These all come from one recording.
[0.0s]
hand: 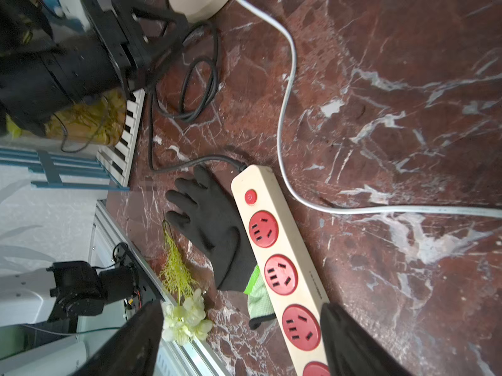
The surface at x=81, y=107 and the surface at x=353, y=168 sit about 53 cm from each other.
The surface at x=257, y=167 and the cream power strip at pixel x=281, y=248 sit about 8 cm from each other.
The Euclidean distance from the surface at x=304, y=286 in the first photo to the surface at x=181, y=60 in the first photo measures 39 cm.
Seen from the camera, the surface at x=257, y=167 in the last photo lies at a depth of 23 cm.
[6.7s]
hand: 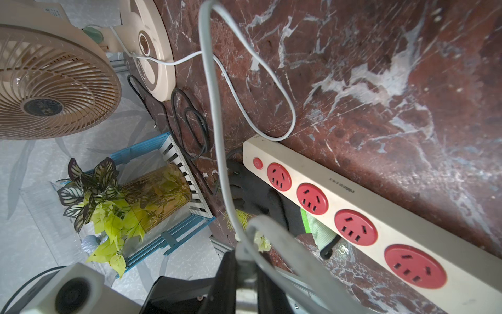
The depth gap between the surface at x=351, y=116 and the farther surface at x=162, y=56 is 18 cm.
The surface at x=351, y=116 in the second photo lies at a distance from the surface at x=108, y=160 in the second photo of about 57 cm.
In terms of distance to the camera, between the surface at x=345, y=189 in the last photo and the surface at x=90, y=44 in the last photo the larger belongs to the surface at x=90, y=44 in the last photo.
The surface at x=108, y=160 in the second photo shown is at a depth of 49 cm.
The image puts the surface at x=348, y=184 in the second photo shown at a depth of 18 cm.
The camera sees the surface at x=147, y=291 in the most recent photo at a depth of 61 cm.
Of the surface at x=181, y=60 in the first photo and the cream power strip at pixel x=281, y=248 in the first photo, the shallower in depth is the cream power strip at pixel x=281, y=248 in the first photo.
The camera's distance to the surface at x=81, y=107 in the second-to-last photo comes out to 43 cm.
